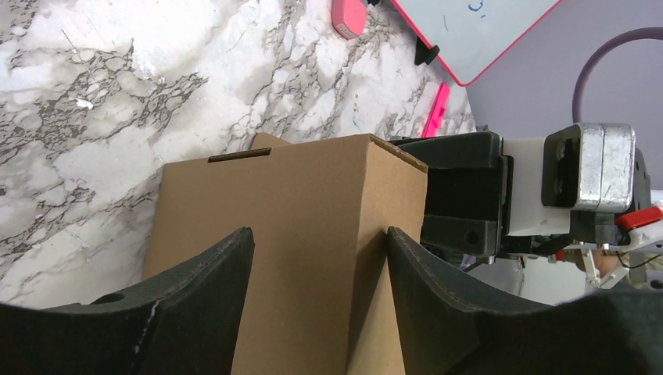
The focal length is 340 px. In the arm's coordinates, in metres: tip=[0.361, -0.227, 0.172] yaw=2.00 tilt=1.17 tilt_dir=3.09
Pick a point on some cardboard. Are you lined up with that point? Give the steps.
Cardboard: pixel (320, 193)
Spot straight below the gripper: (318, 234)
Offset right in the picture ≈ -0.004 m
Offset up in the picture ≈ 0.017 m
Picture right, in the arm's axes = (cos(yaw), sin(yaw)) = (cos(2.00), sin(2.00)) = (-0.416, 0.909)
Picture up, in the arm's axes = (-sin(yaw), cos(yaw)) = (-0.909, -0.416)
Move = offset right × picture right + offset up × picture up = -0.004 × (-0.416, 0.909) + 0.017 × (-0.909, -0.416) = (-0.014, -0.011) m
Target = tip + move = (0.361, -0.227) + (-0.014, -0.011) = (0.347, -0.238) m
Length of the move = √((-0.014)² + (-0.011)²) = 0.018 m
Lined up (within 0.02 m)? 0.018 < 0.02, so yes
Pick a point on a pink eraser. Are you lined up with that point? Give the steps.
Pink eraser: pixel (344, 19)
Spot straight below the gripper: (318, 234)
Offset right in the picture ≈ 0.177 m
Offset up in the picture ≈ 0.238 m
Picture right, in the arm's axes = (cos(yaw), sin(yaw)) = (cos(2.00), sin(2.00)) = (-0.416, 0.909)
Picture up, in the arm's axes = (-sin(yaw), cos(yaw)) = (-0.909, -0.416)
Move = offset right × picture right + offset up × picture up = 0.177 × (-0.416, 0.909) + 0.238 × (-0.909, -0.416) = (-0.290, 0.062) m
Target = tip + move = (0.361, -0.227) + (-0.290, 0.062) = (0.071, -0.165) m
Length of the move = √((-0.290)² + 0.062²) = 0.297 m
Lined up (within 0.02 m)? 0.297 ≥ 0.02, so no
